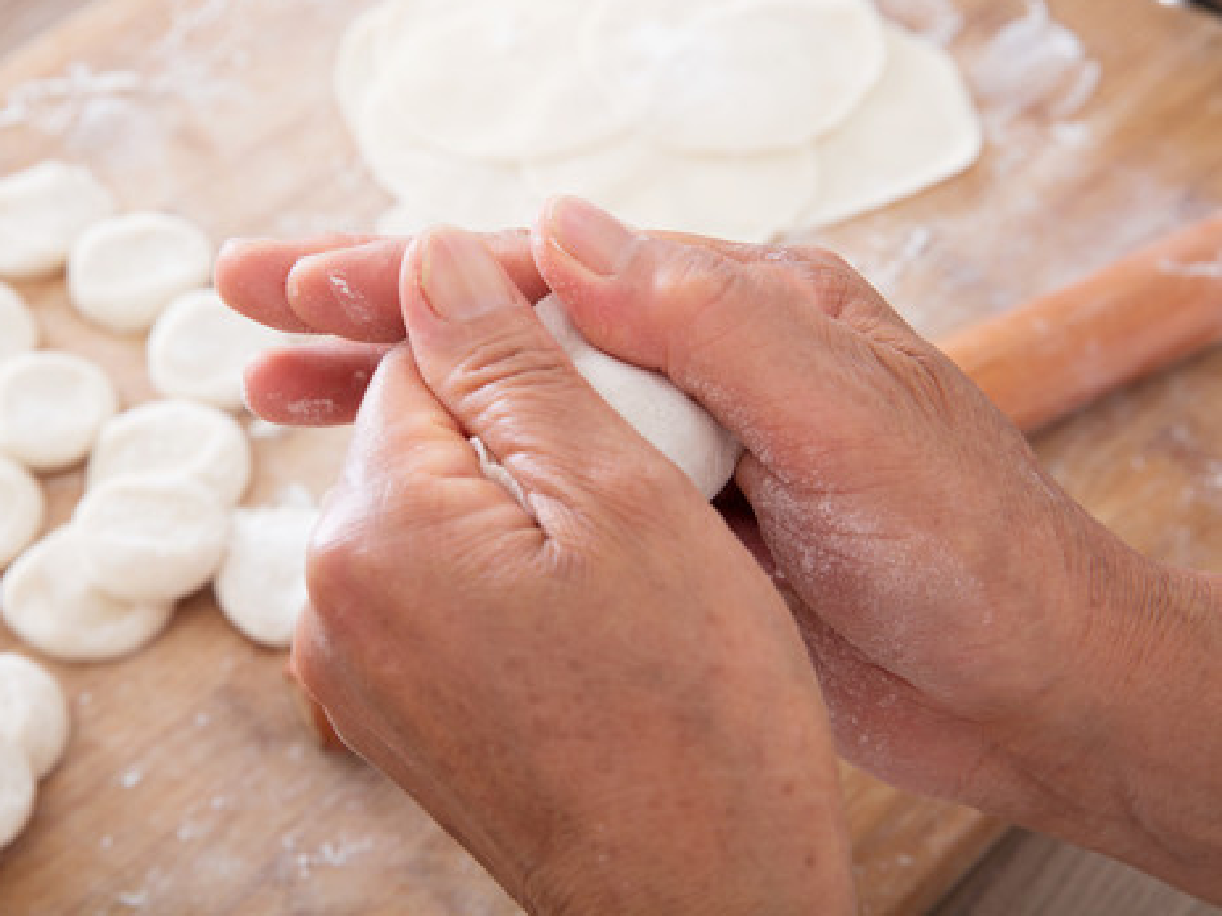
Estimate how far from the lens the white dough ball at (650, 405) is.

~37.9 centimetres

